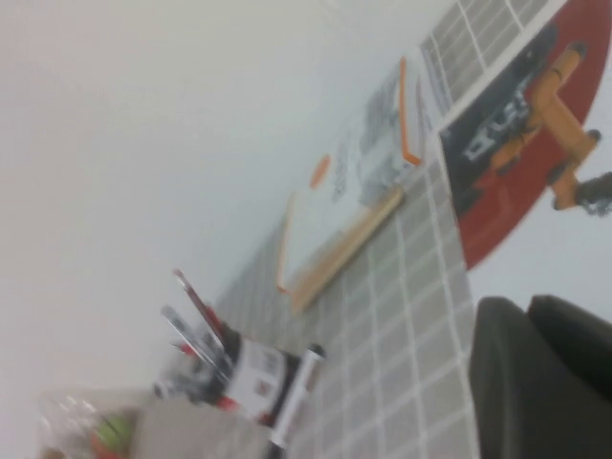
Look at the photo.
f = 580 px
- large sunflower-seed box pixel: not in frame
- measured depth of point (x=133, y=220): 100.0 centimetres
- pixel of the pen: (x=294, y=403)
